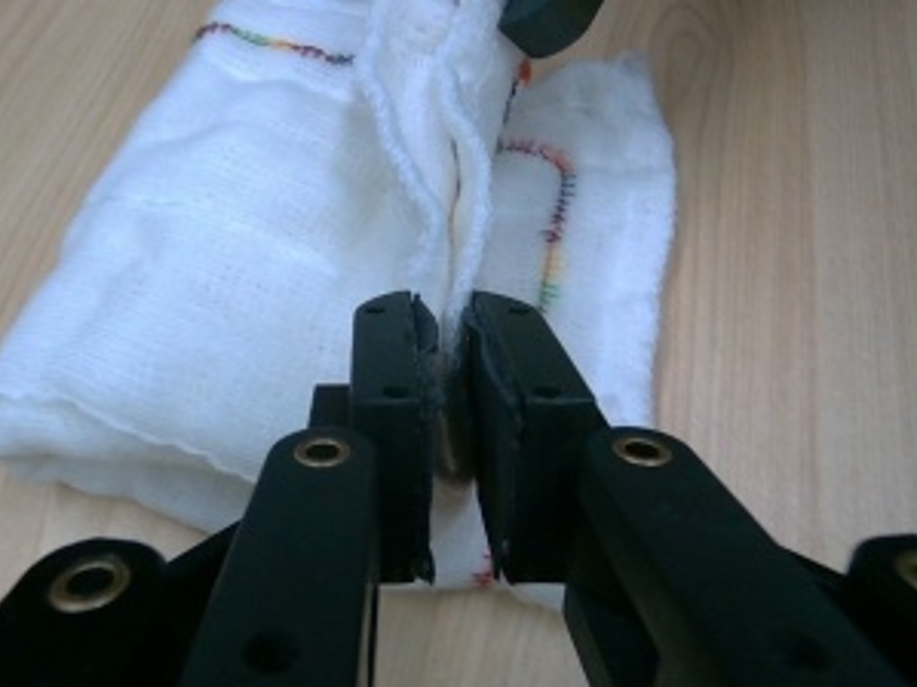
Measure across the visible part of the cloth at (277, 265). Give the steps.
True size ~ 13.6 cm
Opposite edges: (59, 265), (660, 265)
Size in the image = 660 - 59 = 601 px
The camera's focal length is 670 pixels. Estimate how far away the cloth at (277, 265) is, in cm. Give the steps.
Depth = focal length * true size / size in the image = 670 * 13.6 / 601 = 15.2 cm
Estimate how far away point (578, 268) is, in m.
0.16
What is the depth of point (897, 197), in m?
0.17
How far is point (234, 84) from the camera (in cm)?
16.1
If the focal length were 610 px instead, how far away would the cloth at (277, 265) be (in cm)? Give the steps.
Depth = focal length * true size / size in the image = 610 * 13.6 / 601 = 13.8 cm
